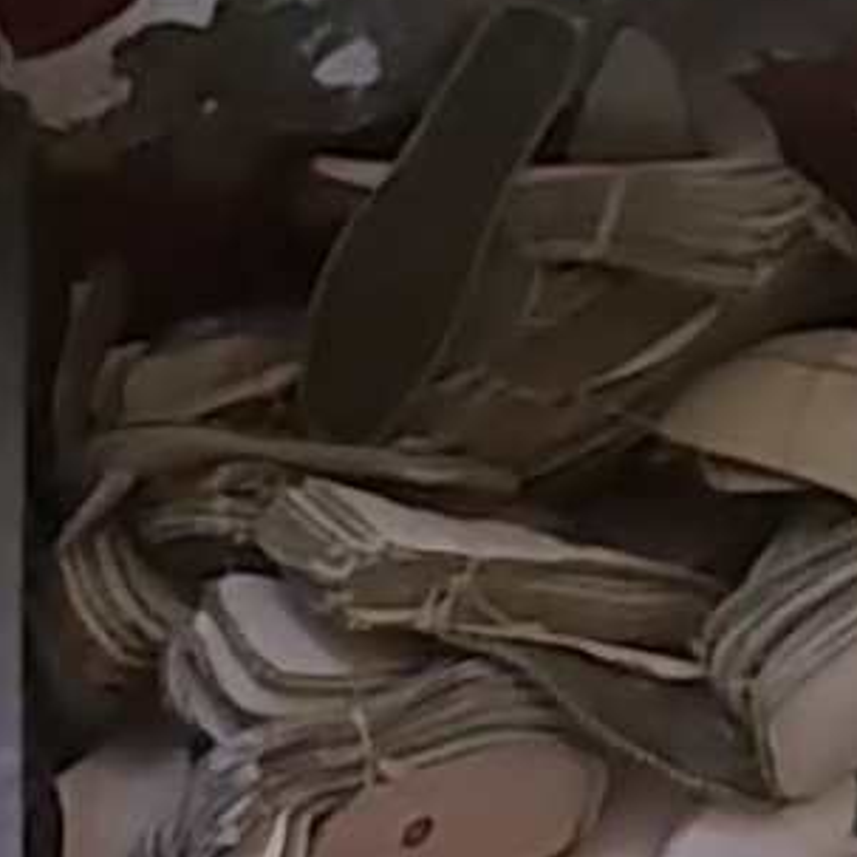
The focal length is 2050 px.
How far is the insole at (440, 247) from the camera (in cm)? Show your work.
Edges: (533, 4), (319, 434)
Real size ≈ 22.3 cm
Size in pixels = √((533 − 319)² + (434 − 4)²) = 480 px
Distance = focal length × real size / size in pixels = 2050 × 22.3 / 480 = 95.2 cm
